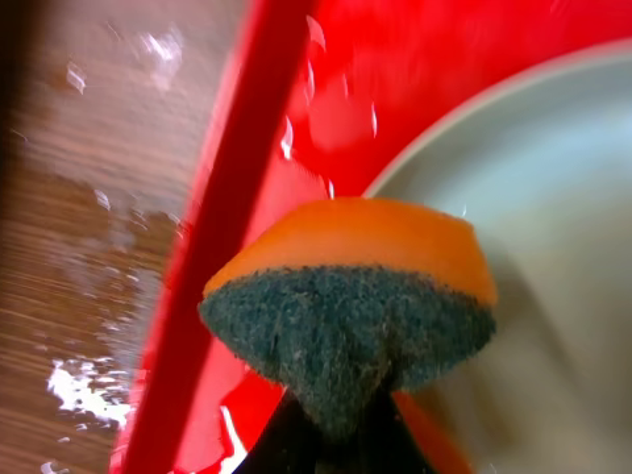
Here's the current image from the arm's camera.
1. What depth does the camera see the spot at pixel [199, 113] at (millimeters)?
141 millimeters from the camera.
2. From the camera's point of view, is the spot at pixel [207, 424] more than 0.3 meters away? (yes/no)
no
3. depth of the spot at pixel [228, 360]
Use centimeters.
The camera is 13.7 centimeters from the spot at pixel [228, 360].
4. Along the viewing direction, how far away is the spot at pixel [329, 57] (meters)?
Around 0.130 meters.
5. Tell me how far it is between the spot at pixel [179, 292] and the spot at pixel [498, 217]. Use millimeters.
Approximately 94 millimeters.
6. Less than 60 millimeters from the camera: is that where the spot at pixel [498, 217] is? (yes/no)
no
